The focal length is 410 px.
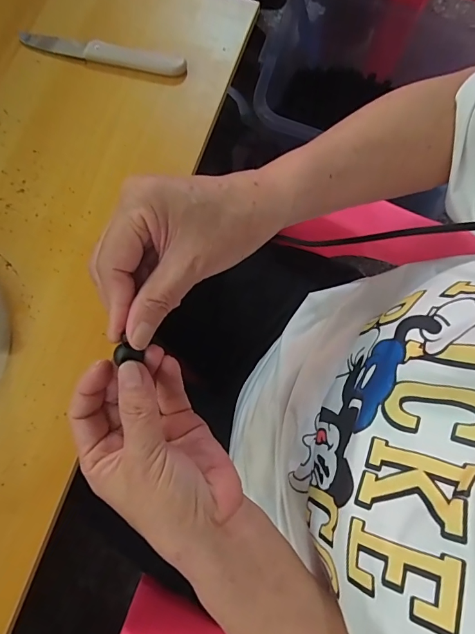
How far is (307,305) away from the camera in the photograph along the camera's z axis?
1.349 ft

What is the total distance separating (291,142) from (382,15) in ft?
1.391

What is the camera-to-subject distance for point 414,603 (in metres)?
0.182

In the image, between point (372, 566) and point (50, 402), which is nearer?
point (372, 566)

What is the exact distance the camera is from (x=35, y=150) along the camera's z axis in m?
0.375

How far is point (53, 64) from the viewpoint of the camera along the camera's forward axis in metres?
0.400

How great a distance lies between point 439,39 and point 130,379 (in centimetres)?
105.8

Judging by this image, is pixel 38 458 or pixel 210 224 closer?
pixel 210 224

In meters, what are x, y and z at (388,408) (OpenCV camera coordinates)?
(0.085, 0.051, 0.230)

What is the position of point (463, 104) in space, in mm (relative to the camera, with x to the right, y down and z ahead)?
(162, -153, 292)

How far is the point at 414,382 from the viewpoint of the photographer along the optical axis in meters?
0.220

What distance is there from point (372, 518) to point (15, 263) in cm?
32.7

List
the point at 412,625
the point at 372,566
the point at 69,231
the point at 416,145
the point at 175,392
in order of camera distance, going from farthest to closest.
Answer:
1. the point at 69,231
2. the point at 416,145
3. the point at 175,392
4. the point at 372,566
5. the point at 412,625

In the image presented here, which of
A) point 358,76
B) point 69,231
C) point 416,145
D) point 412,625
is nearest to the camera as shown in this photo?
point 412,625

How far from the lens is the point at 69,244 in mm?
350

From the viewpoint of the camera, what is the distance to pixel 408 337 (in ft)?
0.791

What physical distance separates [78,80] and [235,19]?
0.173m

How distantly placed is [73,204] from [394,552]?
0.349 meters

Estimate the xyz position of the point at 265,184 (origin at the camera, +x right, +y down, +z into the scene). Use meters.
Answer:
(0.016, -0.076, 0.234)

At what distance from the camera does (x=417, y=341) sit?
0.236m

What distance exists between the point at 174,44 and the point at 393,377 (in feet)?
1.279

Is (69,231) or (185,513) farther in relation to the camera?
(69,231)

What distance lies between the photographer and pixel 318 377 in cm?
34.5
